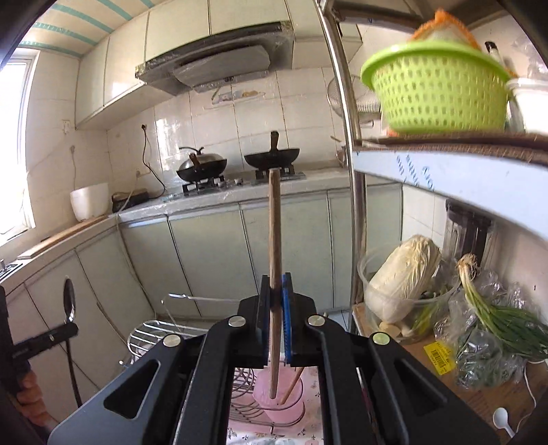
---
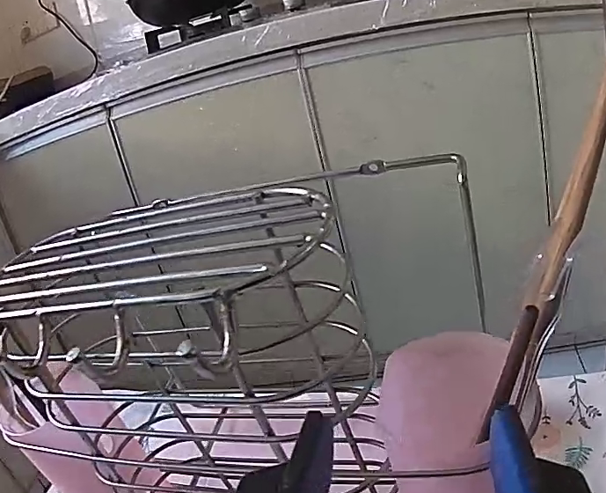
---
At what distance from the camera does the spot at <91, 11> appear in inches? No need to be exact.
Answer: I'd say 58 inches.
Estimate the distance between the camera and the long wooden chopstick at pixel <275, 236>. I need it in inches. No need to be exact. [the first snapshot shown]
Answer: Depth: 4 inches.
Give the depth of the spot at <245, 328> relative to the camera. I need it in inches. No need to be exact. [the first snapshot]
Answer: The camera is 3 inches from the spot at <245, 328>.
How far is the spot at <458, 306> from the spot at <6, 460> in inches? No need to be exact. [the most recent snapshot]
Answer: Estimated: 41 inches.
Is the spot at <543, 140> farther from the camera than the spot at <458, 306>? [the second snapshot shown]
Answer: no
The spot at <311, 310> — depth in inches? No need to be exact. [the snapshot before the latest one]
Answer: Its depth is about 4 inches.
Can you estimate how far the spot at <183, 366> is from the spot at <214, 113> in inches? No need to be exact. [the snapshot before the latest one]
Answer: Around 62 inches, point to point.
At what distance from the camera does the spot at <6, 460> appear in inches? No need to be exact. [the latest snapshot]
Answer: It's roughly 40 inches from the lens.
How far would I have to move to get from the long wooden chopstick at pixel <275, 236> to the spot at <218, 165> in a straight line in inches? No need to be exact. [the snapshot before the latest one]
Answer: Around 45 inches.
